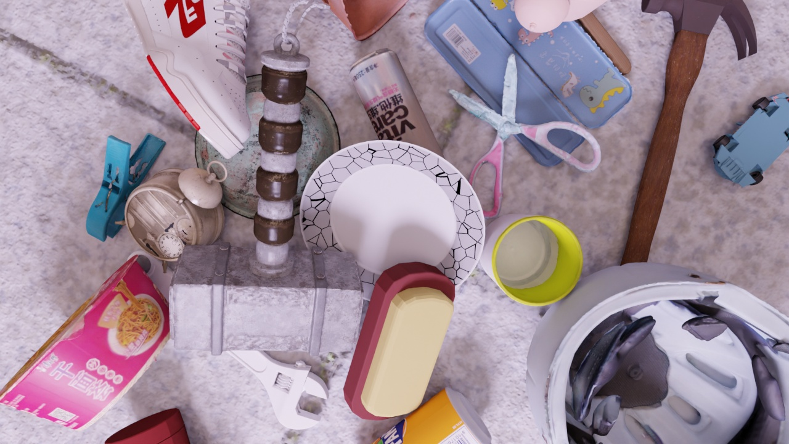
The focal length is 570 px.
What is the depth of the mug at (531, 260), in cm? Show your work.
Edges: (480, 260), (582, 260)
Physical size parallel to the image plane ≈ 10.2 cm
Apparent size = 582 − 480 = 102 px
Depth = focal length × physical size / apparent size = 570 × 10.2 / 102 = 57.0 cm
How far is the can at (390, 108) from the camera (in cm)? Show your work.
Edges: (389, 49), (439, 155)
Physical size parallel to the image plane ≈ 12.0 cm
Apparent size = √((439 − 389)² + (155 − 49)²) = 117 px
Depth = focal length × physical size / apparent size = 570 × 12.0 / 117 = 58.5 cm
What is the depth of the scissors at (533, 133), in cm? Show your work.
Edges: (449, 90), (600, 162)
Physical size parallel to the image plane ≈ 17.1 cm
Apparent size = √((600 − 449)² + (162 − 90)²) = 167 px
Depth = focal length × physical size / apparent size = 570 × 17.1 / 167 = 58.4 cm
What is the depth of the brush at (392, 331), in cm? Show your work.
Edges: (424, 263), (372, 419)
Physical size parallel to the image plane ≈ 16.6 cm
Apparent size = √((424 − 372)² + (419 − 263)²) = 164 px
Depth = focal length × physical size / apparent size = 570 × 16.6 / 164 = 57.7 cm
